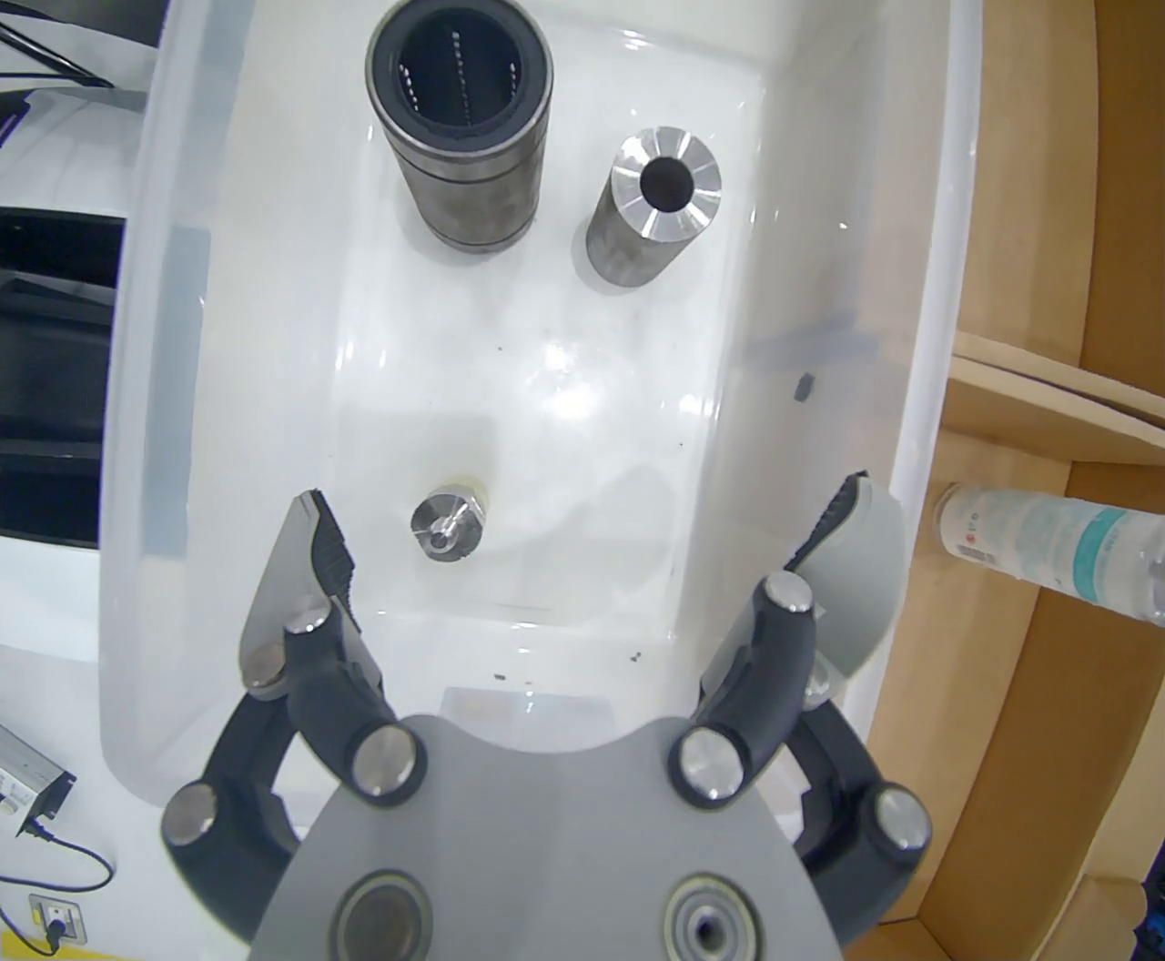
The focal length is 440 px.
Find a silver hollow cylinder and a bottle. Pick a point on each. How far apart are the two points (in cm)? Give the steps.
Silver hollow cylinder: at (459, 78), depth ≈ 13.7 cm
Bottle: at (1021, 541), depth ≈ 17.6 cm
Offset in the image plane ≈ 28.5 cm
Depth offset = 17.6 − 13.7 = 3.9 cm
Distance = √(offset in the image plane² + depth offset²) = √(28.5² + 3.9²) = 28.8 cm
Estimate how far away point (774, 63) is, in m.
0.183
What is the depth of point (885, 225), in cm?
12.3
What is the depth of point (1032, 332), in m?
0.217
